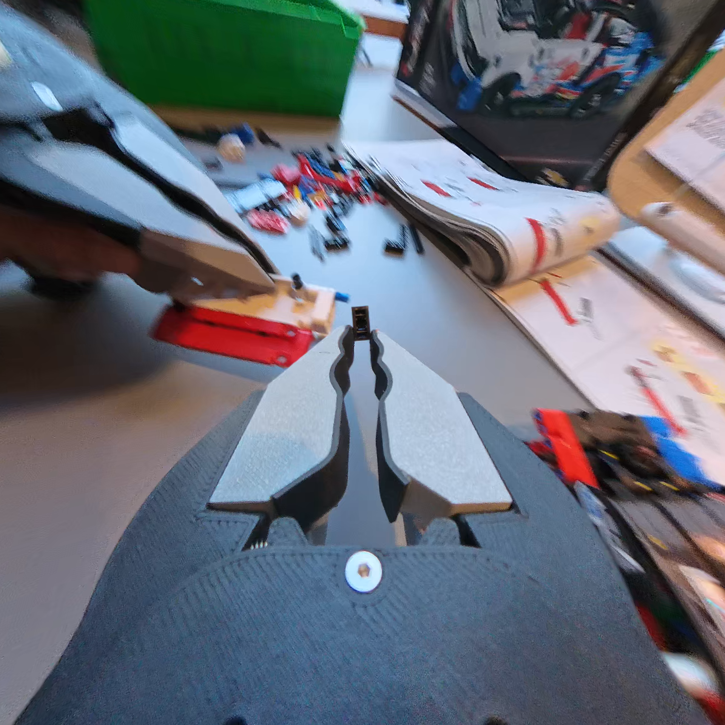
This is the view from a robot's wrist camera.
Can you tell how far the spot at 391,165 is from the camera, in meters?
Roughly 0.379 m.
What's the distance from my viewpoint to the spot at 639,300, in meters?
That's 0.341 m.
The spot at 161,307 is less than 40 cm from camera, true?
Yes.
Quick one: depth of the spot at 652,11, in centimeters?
32.0 cm, roughly.
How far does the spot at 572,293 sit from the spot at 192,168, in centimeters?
I get 34.6 cm.
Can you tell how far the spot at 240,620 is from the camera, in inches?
The camera is 1.7 in from the spot at 240,620.
